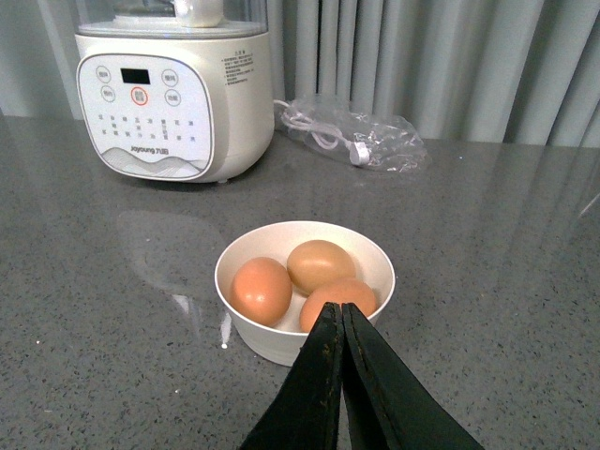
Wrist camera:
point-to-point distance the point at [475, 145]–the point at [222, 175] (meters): 0.428
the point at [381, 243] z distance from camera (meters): 0.362
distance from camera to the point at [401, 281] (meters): 0.313
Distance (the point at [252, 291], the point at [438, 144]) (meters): 0.486
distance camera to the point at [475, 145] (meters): 0.617
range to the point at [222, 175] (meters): 0.440
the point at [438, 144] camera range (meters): 0.613
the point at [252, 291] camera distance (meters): 0.242
